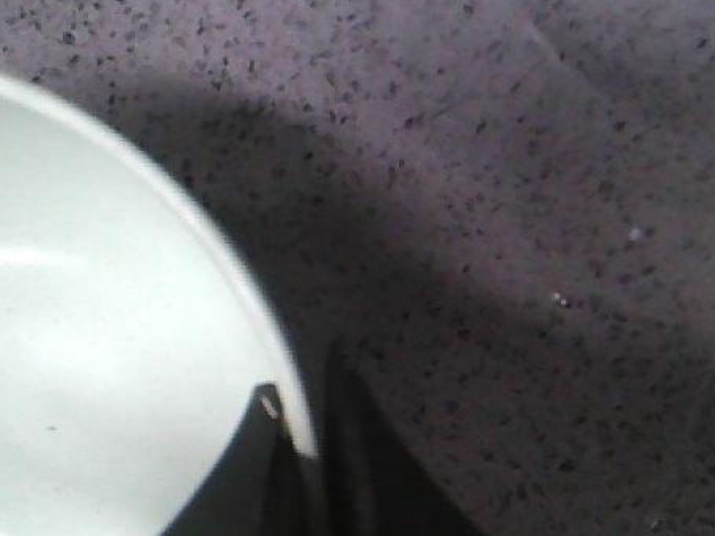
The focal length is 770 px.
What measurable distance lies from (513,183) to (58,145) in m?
0.09

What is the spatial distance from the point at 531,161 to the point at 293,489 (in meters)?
0.09

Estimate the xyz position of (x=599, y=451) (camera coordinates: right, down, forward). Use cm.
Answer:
(4.8, 3.7, 16.1)

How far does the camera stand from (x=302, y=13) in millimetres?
168

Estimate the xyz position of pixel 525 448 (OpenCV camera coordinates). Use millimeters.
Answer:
(34, 37, 162)

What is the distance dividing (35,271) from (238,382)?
0.05 metres

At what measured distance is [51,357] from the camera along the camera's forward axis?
6.15 inches

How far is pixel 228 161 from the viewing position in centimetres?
16.7

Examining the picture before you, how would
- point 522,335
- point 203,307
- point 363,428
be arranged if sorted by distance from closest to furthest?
point 363,428, point 203,307, point 522,335

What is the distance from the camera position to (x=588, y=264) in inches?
6.41

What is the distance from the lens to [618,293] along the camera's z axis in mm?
162

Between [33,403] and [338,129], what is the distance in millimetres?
86

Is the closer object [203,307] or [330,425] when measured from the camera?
[330,425]

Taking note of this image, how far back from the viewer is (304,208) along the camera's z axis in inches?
6.53

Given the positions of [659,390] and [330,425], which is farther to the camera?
[659,390]

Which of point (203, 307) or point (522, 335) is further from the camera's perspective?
point (522, 335)

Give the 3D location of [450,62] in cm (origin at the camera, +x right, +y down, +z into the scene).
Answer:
(2.0, -4.4, 16.6)

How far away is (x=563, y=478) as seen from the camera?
0.529 ft

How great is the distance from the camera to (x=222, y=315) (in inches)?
5.53

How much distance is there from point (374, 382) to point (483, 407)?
23 mm

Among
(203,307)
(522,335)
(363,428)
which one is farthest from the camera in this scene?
(522,335)

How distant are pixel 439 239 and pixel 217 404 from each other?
5.7 cm

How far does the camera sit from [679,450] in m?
0.16
